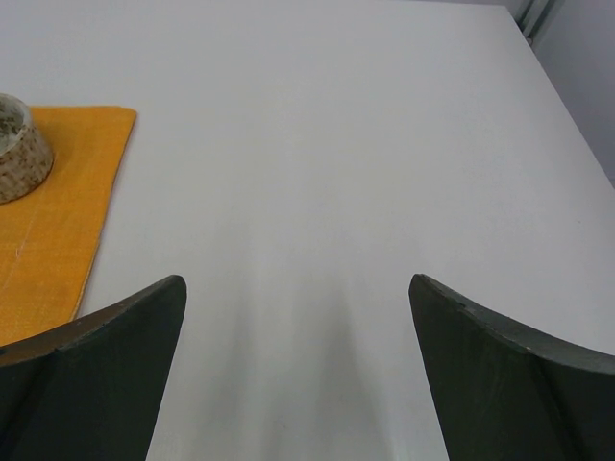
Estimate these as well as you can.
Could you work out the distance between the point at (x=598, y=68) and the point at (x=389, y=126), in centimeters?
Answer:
approx. 22.6 centimeters
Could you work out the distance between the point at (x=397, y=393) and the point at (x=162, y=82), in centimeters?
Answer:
approx. 31.0 centimeters
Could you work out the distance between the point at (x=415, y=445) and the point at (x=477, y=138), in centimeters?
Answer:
approx. 24.4 centimeters
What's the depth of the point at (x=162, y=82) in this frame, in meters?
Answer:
approx. 0.331 meters
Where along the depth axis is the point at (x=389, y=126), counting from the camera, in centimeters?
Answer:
approx. 31.9 centimeters
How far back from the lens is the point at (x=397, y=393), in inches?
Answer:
approx. 8.0 inches
